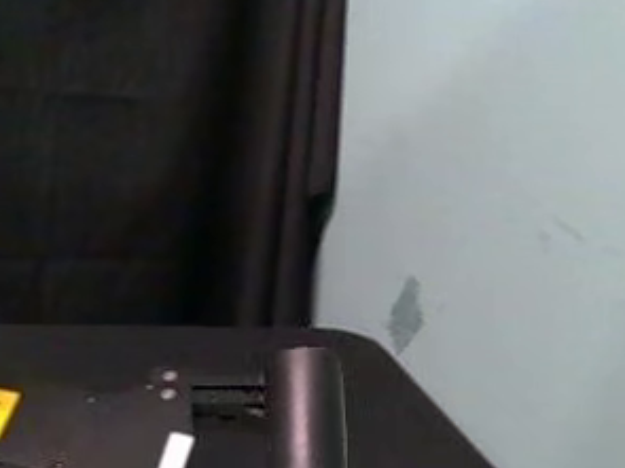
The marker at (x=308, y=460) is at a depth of 15.2 cm.
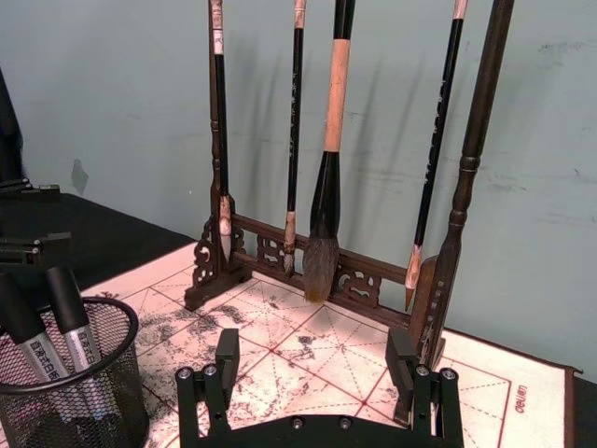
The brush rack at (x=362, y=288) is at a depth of 33.7 cm.
